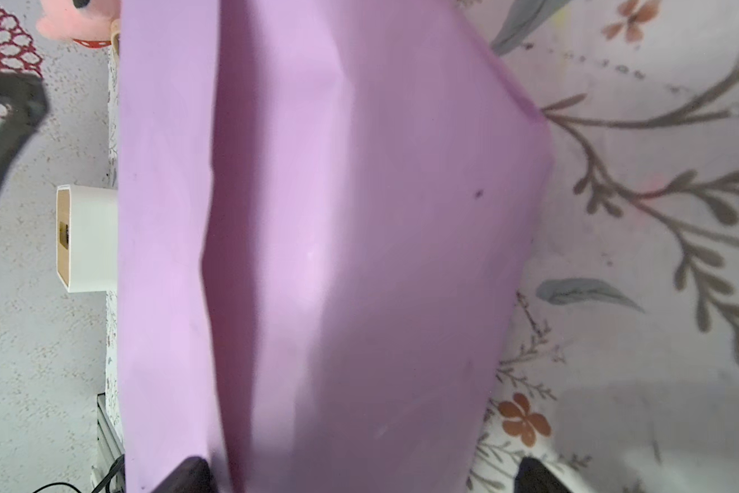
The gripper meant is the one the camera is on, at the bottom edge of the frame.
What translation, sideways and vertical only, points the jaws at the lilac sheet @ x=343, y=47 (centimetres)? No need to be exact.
left by 0, up by 9
